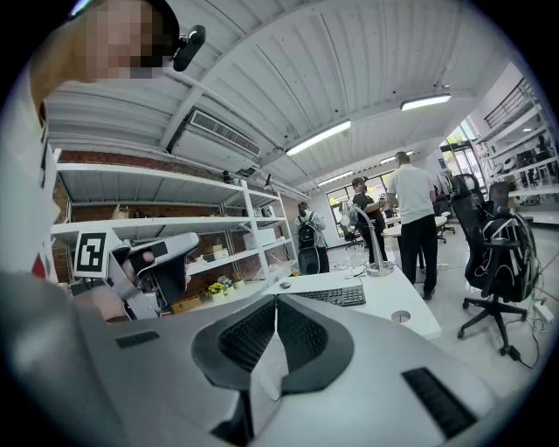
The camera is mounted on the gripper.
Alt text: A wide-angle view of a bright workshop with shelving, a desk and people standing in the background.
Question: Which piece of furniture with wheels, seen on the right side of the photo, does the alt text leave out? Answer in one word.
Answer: Chair

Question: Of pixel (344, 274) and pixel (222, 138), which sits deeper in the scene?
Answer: Pixel (222, 138)

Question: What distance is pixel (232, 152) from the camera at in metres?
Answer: 1.88 m

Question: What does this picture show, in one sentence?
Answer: A fisheye view past a gripper shows a bright workshop with white shelves, a white table holding a keyboard, a black office chair and several people standing in the background.

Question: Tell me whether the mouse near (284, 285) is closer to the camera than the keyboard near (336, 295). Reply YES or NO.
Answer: NO

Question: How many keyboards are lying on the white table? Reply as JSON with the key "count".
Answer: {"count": 1}

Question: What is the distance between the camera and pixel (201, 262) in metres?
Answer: 1.04 m

